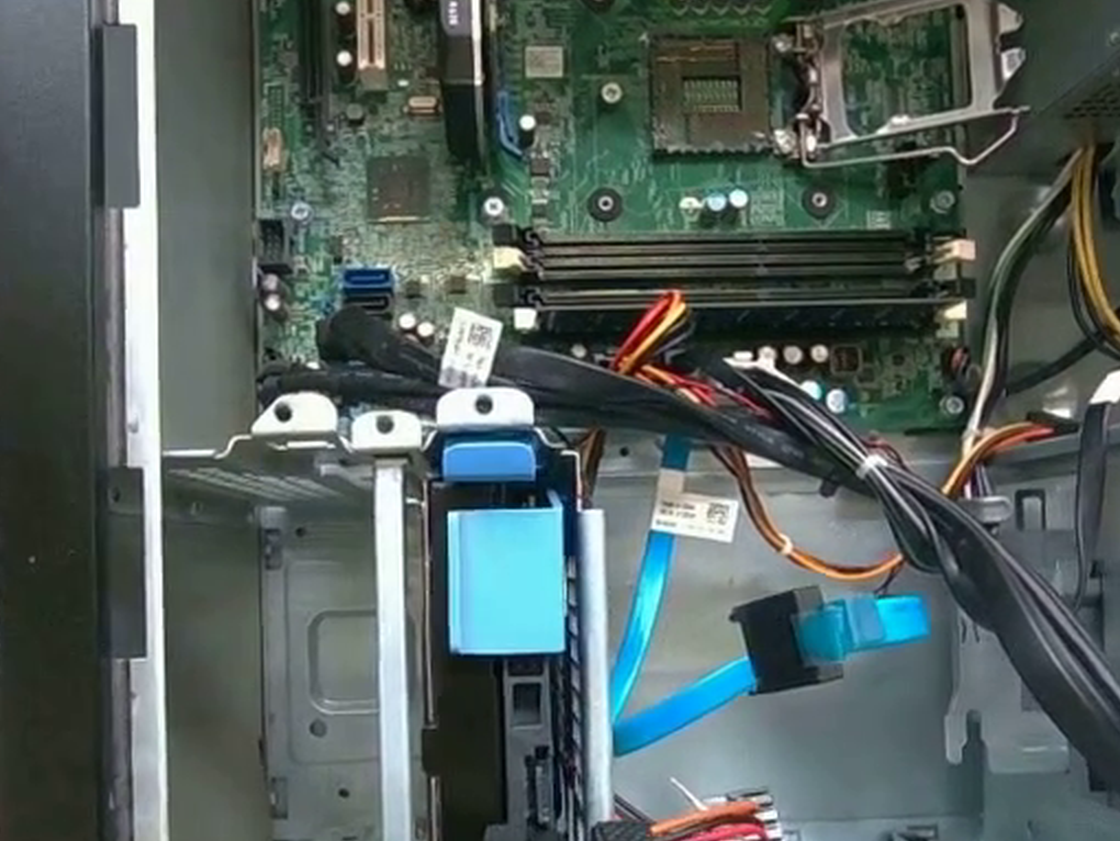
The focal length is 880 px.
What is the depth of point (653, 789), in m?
0.31
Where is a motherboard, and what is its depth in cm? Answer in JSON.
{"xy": [532, 159], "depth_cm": 30.0}
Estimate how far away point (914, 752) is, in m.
0.32
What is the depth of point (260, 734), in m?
0.30
